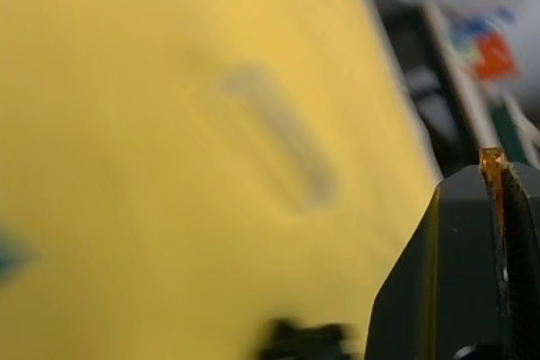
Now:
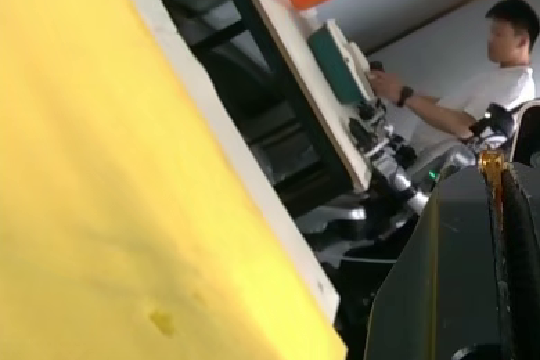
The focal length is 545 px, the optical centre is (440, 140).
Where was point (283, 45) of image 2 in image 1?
[469, 109]
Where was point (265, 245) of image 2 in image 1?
hidden
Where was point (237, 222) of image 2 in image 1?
hidden
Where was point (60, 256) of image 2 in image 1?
[357, 219]
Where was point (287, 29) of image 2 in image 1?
[471, 94]
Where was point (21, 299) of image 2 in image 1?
[344, 235]
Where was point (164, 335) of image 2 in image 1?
hidden
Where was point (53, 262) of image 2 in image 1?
[355, 220]
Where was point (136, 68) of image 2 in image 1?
[386, 111]
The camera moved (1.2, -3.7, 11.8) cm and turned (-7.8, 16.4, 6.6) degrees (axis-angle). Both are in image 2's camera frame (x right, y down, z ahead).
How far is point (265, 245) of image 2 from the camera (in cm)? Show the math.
In image 1: hidden, so can't triangulate
Depth by eye ≈ 51.2 cm
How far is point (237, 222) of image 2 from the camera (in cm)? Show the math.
In image 1: hidden, so can't triangulate
Depth by eye ≈ 47.5 cm
